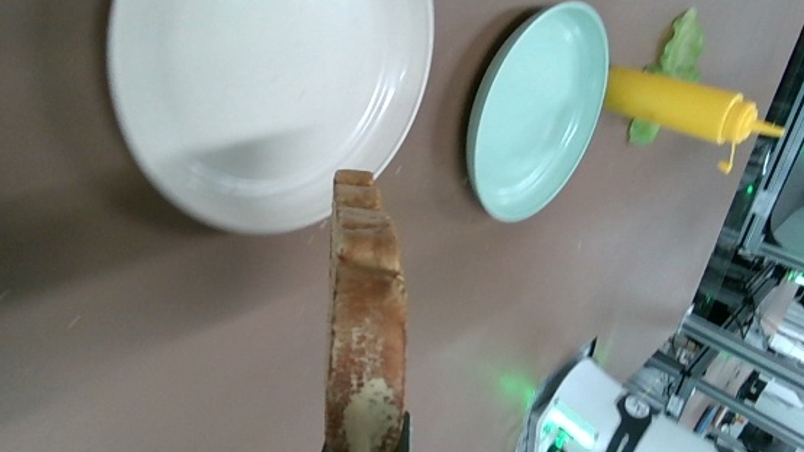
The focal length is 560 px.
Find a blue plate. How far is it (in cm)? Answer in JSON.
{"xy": [542, 87], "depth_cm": 53.2}
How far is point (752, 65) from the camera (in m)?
1.035
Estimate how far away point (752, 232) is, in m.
2.090
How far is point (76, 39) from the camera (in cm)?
25.0
